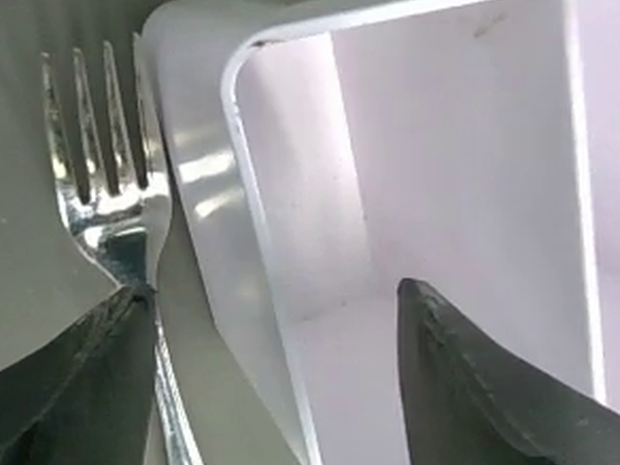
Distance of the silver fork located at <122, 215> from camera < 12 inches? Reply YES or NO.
YES
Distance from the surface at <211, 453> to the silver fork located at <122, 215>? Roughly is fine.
approx. 3 inches
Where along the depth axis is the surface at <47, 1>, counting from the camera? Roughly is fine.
approx. 7 inches
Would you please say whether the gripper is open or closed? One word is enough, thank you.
Open
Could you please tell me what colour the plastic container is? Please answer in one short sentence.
The plastic container is white.
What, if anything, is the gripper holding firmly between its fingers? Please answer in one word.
Nothing
